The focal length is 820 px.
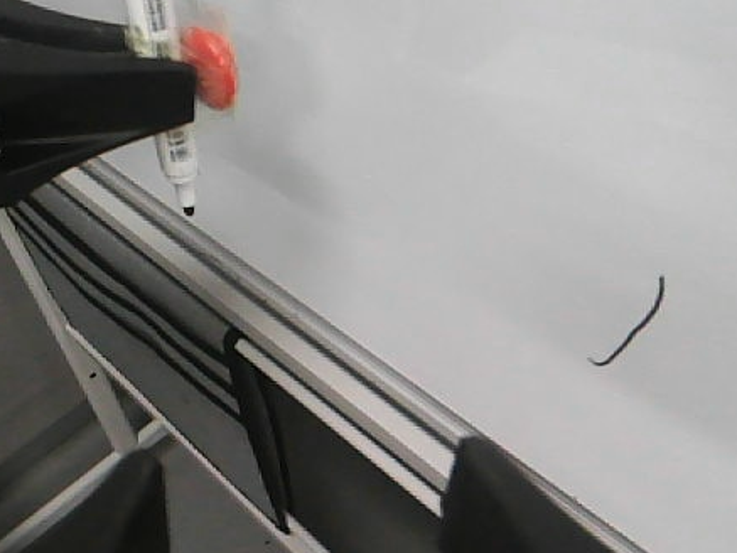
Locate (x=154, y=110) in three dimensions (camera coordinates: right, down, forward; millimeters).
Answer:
(-69, -53, 262)

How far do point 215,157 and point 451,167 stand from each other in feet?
0.553

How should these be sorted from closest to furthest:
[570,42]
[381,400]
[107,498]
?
[107,498], [570,42], [381,400]

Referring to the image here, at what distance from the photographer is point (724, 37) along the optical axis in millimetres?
200

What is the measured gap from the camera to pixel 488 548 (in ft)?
0.312

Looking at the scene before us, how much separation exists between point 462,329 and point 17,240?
0.723 metres

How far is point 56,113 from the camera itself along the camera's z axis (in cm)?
24.4

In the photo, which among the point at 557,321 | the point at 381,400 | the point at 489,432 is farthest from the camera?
the point at 381,400

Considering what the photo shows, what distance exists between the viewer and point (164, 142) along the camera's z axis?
28.5 cm

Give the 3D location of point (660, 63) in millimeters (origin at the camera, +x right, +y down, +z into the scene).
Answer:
(73, -54, 215)

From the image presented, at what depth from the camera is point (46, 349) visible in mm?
1220

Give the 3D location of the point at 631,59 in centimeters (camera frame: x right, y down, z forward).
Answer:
(6.8, -5.6, 22.0)

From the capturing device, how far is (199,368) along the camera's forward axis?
2.127ft

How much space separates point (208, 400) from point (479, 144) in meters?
0.477

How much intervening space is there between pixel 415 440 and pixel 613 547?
0.123 meters

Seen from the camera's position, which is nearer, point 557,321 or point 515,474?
point 515,474

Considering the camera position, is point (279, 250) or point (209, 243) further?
point (209, 243)

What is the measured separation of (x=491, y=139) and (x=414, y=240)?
2.89 inches

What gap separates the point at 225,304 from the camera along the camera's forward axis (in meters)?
0.529

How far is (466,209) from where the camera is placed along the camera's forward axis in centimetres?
30.1

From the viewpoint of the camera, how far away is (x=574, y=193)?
25.9 cm

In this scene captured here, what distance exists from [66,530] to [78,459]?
1376mm

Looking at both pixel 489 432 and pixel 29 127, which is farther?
pixel 489 432
